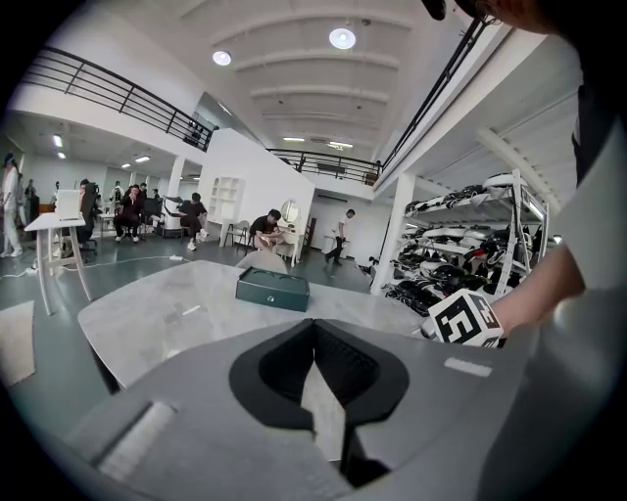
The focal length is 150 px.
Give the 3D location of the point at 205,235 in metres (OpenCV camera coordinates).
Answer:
(-2.406, -0.263, 2.903)

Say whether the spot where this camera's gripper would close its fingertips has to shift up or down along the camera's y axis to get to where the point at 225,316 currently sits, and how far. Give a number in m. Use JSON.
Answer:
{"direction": "down", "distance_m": 0.145}

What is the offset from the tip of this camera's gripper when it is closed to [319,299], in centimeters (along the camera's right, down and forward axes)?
(2.4, 17.3, 49.8)

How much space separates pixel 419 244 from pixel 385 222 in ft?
13.579

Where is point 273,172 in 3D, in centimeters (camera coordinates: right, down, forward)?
(-103.6, -201.2, 368.2)

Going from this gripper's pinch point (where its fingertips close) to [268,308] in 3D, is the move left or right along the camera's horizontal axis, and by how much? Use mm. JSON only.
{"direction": "left", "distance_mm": 152}

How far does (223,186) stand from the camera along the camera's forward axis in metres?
3.712

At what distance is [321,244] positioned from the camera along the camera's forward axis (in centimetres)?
576.0

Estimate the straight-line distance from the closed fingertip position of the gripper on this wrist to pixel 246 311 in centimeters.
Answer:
40.0

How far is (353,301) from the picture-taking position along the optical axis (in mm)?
654

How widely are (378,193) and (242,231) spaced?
4124 millimetres

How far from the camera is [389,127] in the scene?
173.32 inches

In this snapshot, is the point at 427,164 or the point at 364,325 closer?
the point at 364,325

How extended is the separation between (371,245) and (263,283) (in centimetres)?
558.2

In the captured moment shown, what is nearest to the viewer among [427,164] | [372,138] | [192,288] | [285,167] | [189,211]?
[192,288]

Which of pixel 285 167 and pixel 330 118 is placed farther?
pixel 330 118

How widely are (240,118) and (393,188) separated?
21.388ft

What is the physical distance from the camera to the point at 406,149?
78.69 inches

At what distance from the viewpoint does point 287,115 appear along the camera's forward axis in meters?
5.599

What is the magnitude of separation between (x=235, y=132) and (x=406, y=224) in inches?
209.36

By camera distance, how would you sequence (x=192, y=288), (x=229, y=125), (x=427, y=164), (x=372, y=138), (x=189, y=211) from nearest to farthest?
(x=192, y=288)
(x=427, y=164)
(x=189, y=211)
(x=229, y=125)
(x=372, y=138)

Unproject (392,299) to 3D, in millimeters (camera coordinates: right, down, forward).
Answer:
(460, 305, 762)

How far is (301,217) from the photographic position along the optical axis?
3736 mm

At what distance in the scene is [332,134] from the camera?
6.480 meters

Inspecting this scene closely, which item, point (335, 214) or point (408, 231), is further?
point (335, 214)

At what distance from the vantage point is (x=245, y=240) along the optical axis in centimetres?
386.1

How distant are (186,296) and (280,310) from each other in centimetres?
31.6
